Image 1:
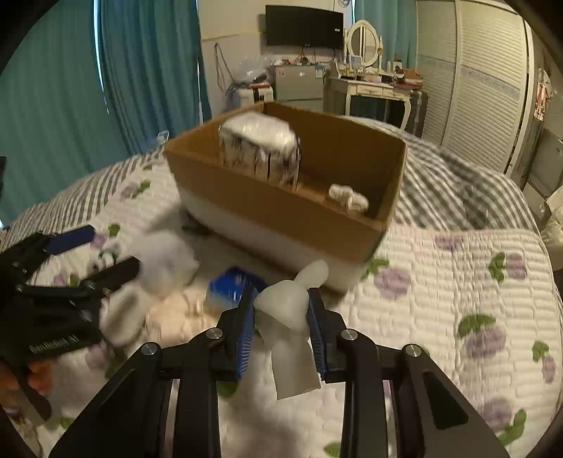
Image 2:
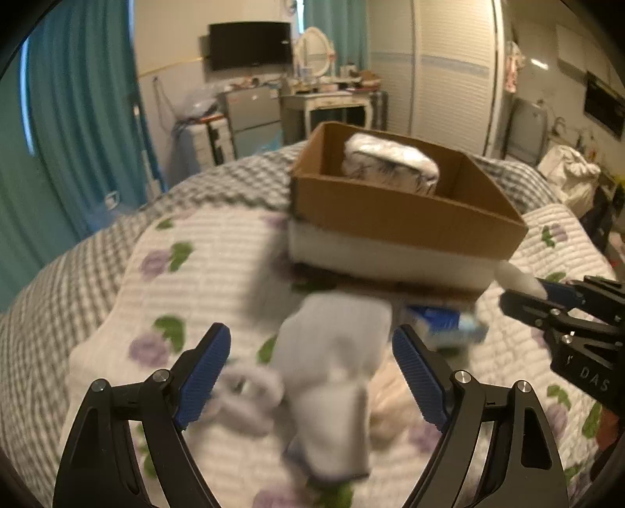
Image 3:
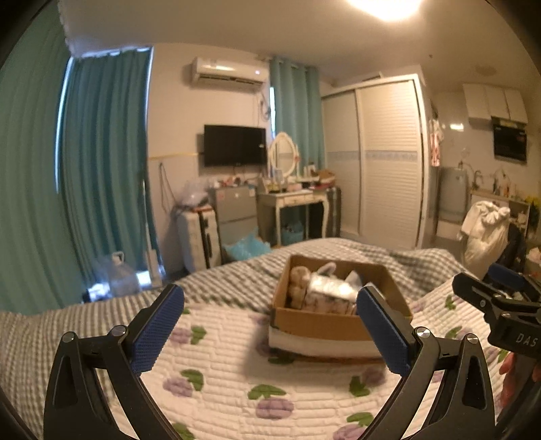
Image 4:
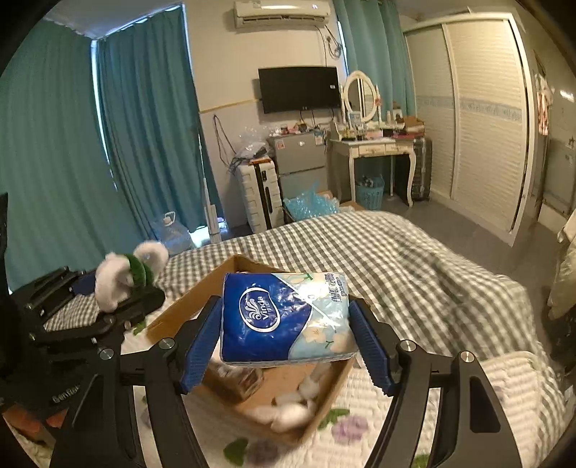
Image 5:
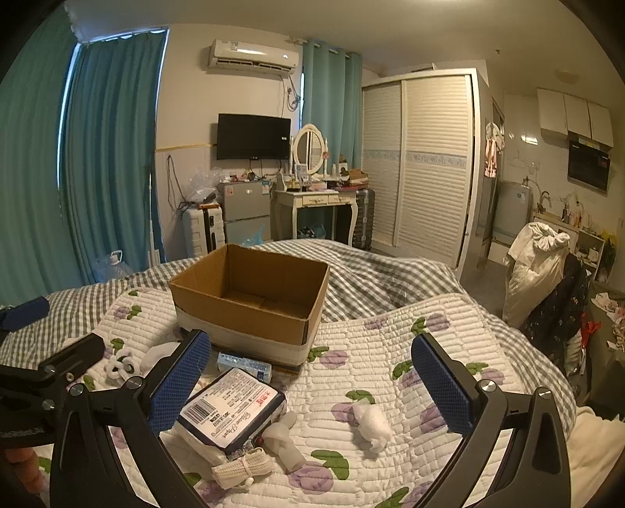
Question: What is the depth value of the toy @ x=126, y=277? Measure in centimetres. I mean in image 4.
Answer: Around 12.2 cm

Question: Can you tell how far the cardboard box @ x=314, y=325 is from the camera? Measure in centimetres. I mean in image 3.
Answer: Around 25.6 cm

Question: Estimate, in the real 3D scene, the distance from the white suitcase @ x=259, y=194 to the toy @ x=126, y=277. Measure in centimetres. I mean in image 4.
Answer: Around 157.5 cm

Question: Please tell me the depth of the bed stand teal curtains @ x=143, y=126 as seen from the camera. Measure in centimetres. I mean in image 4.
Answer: Around 148.0 cm

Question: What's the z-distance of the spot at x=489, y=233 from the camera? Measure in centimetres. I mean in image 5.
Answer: Around 240.8 cm

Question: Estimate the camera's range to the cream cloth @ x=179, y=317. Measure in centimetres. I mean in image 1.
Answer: Around 16.2 cm

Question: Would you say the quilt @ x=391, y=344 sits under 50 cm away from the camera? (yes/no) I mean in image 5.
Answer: Yes

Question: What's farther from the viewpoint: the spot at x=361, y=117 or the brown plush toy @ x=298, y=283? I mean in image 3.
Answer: The spot at x=361, y=117

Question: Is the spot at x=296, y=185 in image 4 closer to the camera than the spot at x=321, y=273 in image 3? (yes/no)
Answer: No

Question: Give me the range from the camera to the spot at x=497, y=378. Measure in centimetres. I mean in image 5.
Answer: Around 23.3 cm

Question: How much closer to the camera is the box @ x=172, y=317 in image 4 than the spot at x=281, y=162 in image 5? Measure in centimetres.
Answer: 198.0 cm

